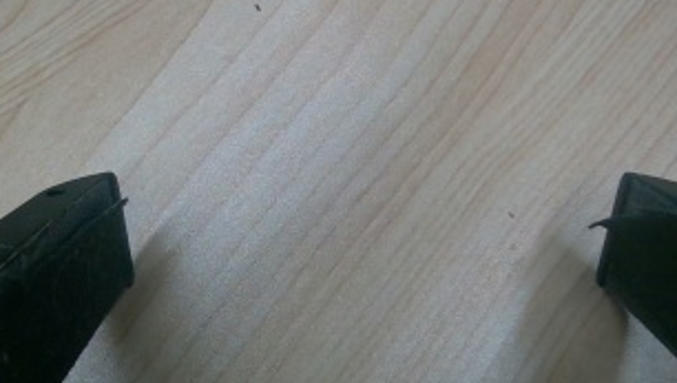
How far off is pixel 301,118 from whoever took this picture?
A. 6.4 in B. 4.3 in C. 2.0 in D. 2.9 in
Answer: B
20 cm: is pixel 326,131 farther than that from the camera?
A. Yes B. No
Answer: B
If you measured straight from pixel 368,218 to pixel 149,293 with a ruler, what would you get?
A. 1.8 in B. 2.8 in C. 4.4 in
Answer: A
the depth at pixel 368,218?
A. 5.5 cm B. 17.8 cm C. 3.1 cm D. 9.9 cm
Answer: D
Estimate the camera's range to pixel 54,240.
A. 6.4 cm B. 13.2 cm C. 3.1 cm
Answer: A
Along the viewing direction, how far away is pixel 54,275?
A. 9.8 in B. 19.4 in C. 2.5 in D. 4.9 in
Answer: C
